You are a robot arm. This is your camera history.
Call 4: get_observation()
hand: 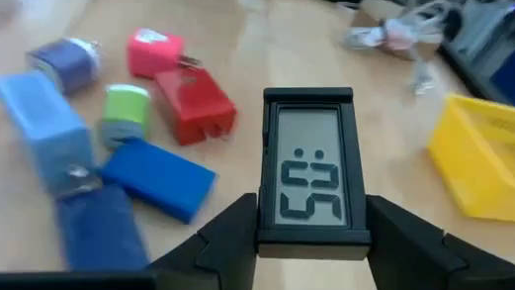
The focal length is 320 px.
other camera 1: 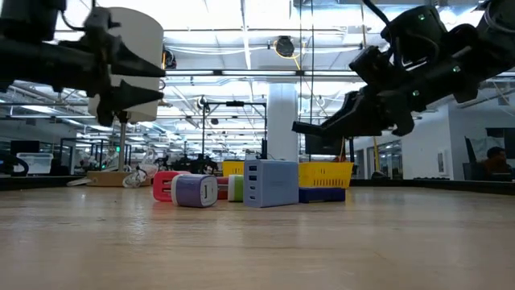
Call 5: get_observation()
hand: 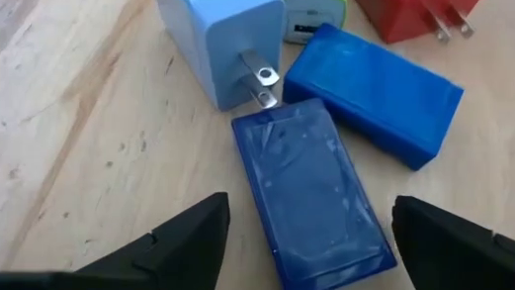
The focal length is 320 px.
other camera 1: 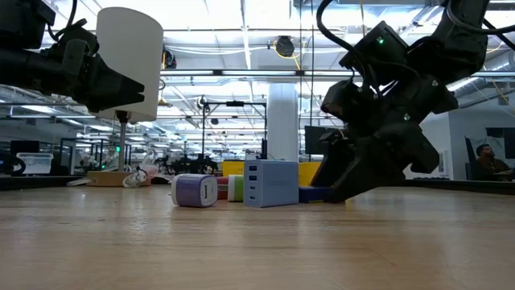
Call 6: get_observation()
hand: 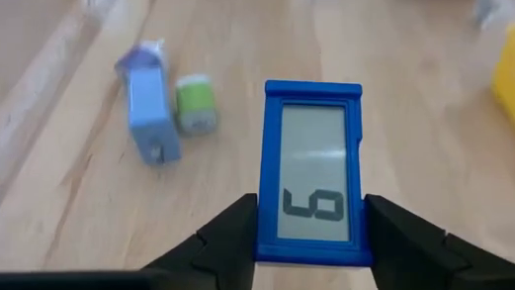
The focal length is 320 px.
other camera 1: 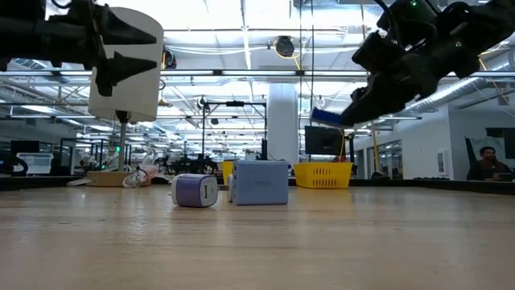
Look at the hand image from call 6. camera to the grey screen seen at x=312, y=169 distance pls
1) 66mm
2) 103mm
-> 2
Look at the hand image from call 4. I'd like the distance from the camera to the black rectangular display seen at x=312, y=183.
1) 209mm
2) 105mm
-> 2
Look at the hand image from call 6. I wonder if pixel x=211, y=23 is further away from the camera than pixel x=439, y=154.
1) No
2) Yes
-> 2
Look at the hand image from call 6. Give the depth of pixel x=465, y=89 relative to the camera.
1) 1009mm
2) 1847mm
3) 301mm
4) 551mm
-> 3
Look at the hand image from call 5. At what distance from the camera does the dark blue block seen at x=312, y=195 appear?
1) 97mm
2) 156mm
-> 1
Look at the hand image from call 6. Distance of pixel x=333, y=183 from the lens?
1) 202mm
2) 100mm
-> 2
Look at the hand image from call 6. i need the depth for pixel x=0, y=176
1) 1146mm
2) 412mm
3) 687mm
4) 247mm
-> 4
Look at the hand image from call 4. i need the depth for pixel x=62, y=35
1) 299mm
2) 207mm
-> 1
